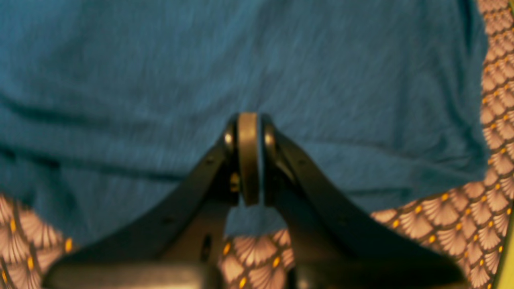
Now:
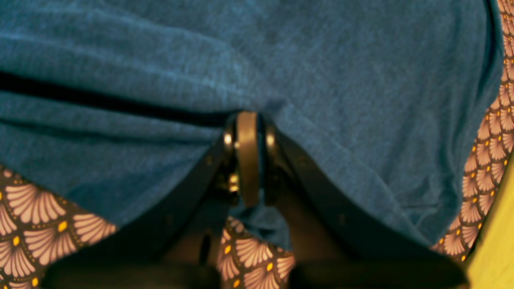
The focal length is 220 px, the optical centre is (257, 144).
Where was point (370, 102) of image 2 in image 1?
[361, 75]
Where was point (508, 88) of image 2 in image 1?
[499, 38]
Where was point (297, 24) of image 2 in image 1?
[276, 27]
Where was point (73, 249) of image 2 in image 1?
hidden
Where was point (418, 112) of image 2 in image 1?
[410, 75]
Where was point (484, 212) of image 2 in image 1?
out of view
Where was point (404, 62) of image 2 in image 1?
[382, 35]
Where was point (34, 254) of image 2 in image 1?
hidden
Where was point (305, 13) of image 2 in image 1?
[281, 17]
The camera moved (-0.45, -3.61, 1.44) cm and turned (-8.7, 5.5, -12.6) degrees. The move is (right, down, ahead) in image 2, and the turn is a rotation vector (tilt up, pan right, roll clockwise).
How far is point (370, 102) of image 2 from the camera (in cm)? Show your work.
In image 1: (361, 75)
Lens distortion: small
Without the rotation = (361, 75) rotated by (8.7, -5.5, 12.6) degrees = (357, 63)
Disparity in y = 63 - 102 = -39 px
Pixels from centre = 63 - 144 = -81 px
Depth = (focal length * move down - pixels from centre * move ahead) / disparity = (220 * (-3.61) - (-81) * 1.44) / (-39) = (-794.2 - (-116.64)) / (-39) = -677.56 / (-39) = 17.4 cm
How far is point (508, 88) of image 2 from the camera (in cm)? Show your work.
In image 1: (499, 38)
Lens distortion: too large to triangulate
Depth by eye: about 24.0 cm
